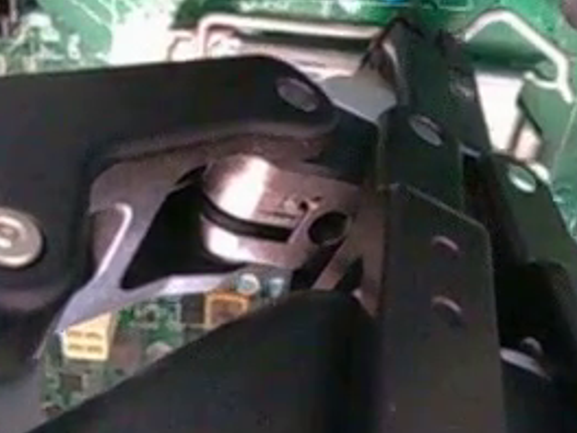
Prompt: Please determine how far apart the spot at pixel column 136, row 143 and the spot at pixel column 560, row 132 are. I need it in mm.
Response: 105

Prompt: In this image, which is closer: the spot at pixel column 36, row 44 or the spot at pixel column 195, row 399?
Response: spot at pixel column 195, row 399

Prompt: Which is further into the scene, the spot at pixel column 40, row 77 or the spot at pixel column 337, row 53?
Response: spot at pixel column 337, row 53

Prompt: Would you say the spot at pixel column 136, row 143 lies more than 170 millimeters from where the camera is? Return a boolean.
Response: False

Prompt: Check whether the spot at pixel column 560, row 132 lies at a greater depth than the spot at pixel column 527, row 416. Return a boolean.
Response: True

